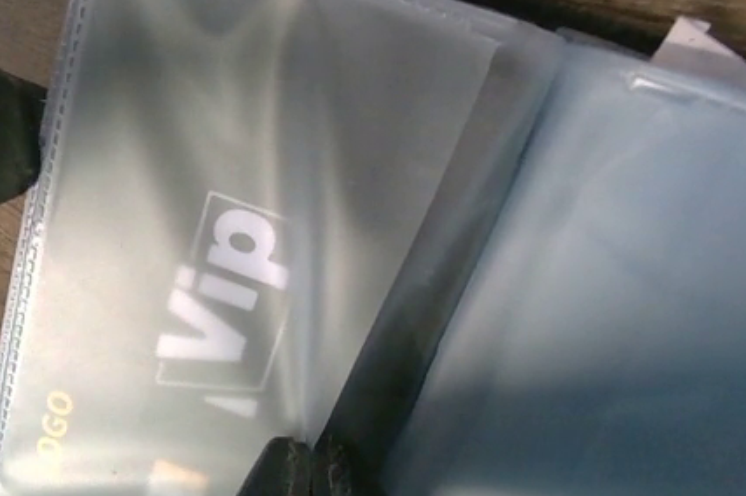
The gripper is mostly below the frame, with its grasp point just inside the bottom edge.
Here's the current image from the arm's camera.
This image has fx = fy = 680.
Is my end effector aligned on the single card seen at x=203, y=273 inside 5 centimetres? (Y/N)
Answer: Y
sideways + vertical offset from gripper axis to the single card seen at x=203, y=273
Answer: left: 1.4 centimetres and up: 2.9 centimetres
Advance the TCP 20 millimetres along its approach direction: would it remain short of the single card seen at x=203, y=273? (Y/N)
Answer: N
